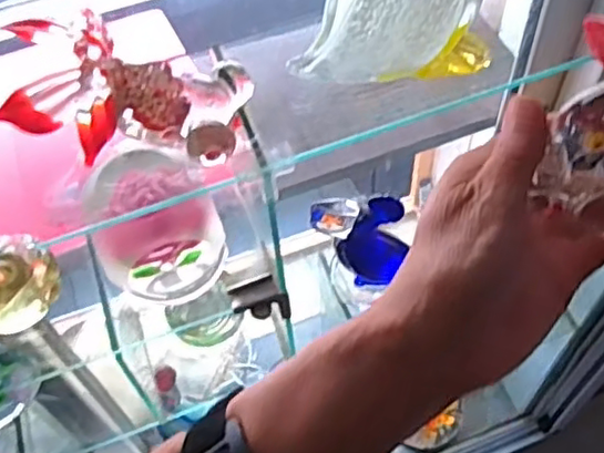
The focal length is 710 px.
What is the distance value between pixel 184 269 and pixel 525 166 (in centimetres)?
24.5

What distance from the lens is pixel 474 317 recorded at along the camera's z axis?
267 mm

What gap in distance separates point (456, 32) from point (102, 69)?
17.7cm

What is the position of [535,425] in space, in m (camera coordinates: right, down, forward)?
(0.355, 0.301, 1.089)

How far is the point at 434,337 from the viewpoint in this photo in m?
0.268

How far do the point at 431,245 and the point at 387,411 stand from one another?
65mm

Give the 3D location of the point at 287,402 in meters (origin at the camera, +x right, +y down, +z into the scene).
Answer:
(-0.006, 0.068, 0.279)

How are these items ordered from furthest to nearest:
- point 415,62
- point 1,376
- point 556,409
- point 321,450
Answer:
1. point 556,409
2. point 1,376
3. point 415,62
4. point 321,450

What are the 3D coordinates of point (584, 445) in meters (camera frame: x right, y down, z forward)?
(0.461, 0.356, 1.173)

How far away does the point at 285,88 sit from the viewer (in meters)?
0.727

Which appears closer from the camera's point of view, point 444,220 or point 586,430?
point 444,220

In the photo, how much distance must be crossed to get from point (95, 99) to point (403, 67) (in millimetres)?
155

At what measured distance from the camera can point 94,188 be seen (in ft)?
1.343

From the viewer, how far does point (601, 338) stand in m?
0.838

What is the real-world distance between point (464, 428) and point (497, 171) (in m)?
0.877

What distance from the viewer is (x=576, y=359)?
0.921 metres

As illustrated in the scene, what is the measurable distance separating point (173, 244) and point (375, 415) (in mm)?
192

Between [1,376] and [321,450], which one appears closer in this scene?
[321,450]

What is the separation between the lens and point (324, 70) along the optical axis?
1.208 ft

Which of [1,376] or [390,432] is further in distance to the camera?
[1,376]

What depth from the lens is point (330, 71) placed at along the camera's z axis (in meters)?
0.369

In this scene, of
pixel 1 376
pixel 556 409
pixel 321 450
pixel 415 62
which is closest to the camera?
pixel 321 450

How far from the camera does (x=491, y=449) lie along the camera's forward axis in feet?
3.573
